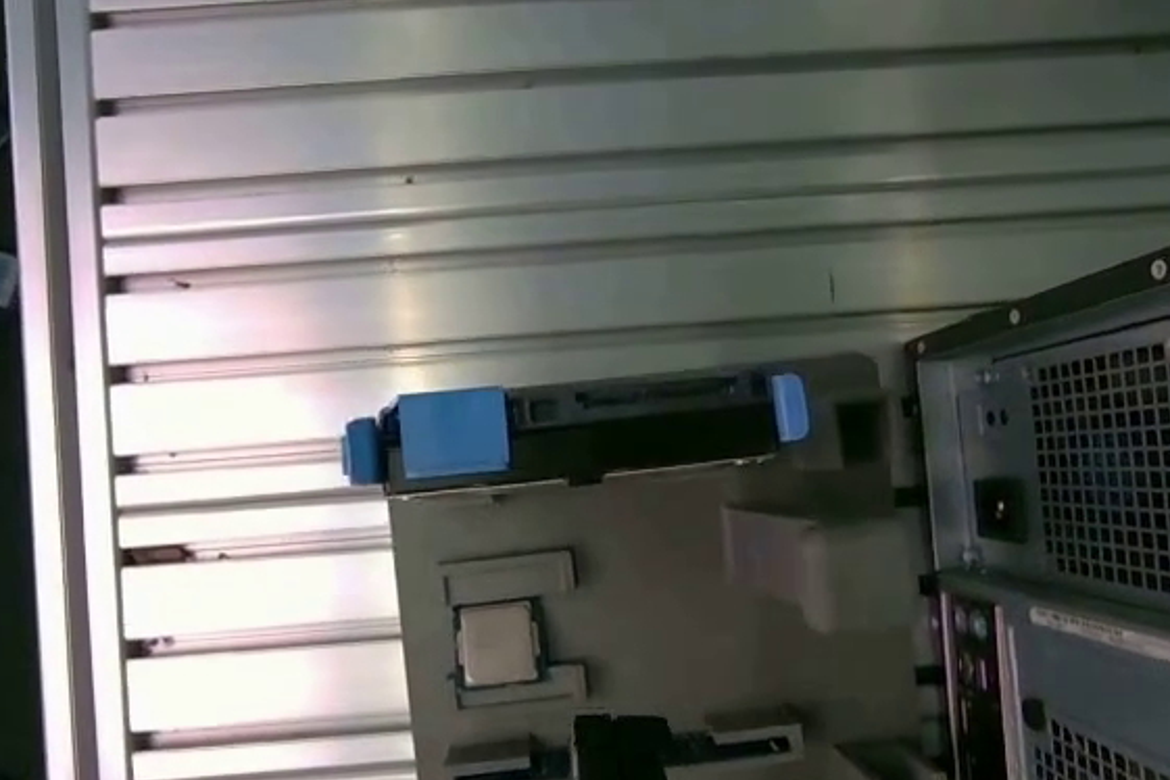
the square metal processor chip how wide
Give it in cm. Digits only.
3.2
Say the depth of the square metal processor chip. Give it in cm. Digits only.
34.4
